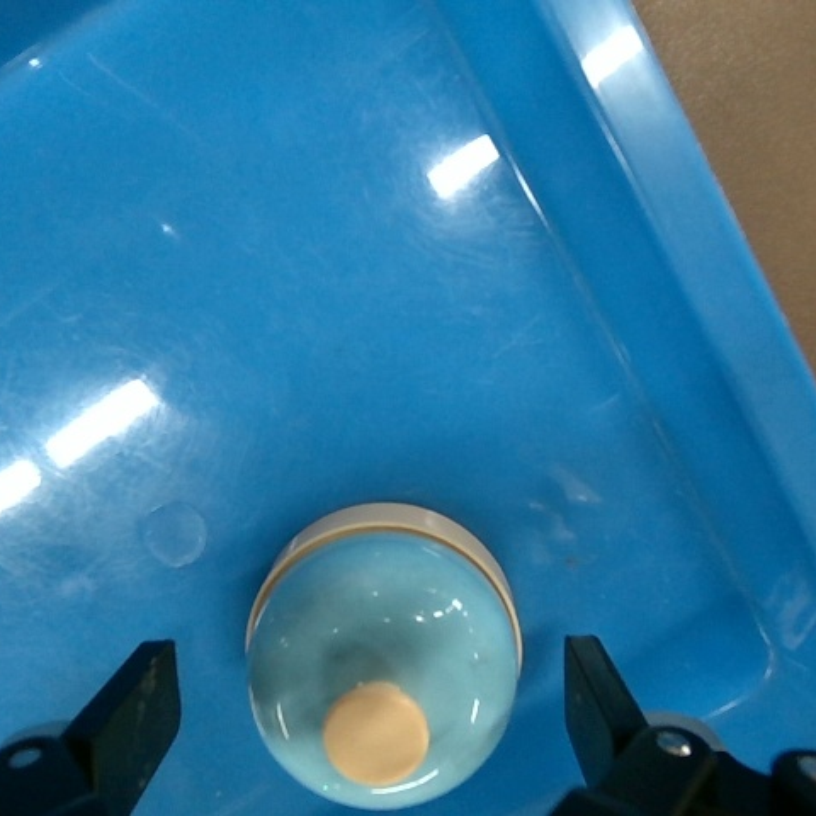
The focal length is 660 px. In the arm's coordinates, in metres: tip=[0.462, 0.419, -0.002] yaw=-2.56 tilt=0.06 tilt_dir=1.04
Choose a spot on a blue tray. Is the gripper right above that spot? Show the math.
Blue tray: at (396, 250)
Where the gripper would land: (370, 650)
Error right in the image ~ 0.008 m
Error up in the image ~ 0.098 m
Image right, in the arm's axes = (cos(yaw), sin(yaw)) = (cos(-2.56), sin(-2.56)) = (-0.836, -0.549)
Image up, in the arm's axes = (-sin(yaw), cos(yaw)) = (0.549, -0.836)
Move = error right * image right + error up * image up = 0.008 * (-0.836, -0.549) + 0.098 * (0.549, -0.836) = (0.047, -0.086) m
Goal = tip + move = (0.462, 0.419) + (0.047, -0.086) = (0.509, 0.333) m
Distance to move = sqrt(0.047**2 + (-0.086)**2) = 0.098 m
Lined up (within 0.02 m)? 0.098 >= 0.02, so no
